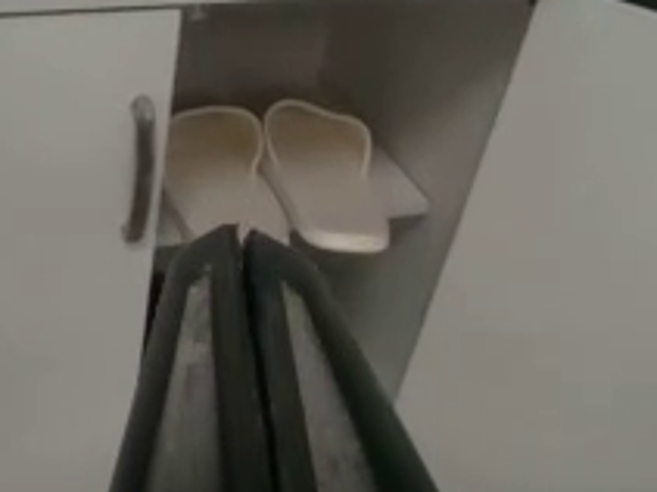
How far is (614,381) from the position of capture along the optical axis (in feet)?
2.510

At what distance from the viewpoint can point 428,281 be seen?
777mm

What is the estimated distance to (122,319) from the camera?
62.0 centimetres

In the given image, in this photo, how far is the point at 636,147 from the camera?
2.176 ft

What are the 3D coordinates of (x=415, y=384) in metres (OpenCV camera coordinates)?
(0.064, 0.109, 0.811)

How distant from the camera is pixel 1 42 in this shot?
47.2 cm

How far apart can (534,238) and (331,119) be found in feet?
0.562

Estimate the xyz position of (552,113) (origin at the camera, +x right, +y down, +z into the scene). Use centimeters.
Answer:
(13.4, -8.1, 66.7)

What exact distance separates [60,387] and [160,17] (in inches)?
10.12

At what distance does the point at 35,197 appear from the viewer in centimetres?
53.3

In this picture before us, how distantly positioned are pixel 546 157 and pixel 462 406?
225mm

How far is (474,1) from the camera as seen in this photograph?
2.313 ft

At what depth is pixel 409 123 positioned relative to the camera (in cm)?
80.6

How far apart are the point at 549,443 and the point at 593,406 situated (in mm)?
51

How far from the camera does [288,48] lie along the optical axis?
0.905 m

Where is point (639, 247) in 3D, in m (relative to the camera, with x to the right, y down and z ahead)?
(0.194, 0.002, 0.697)
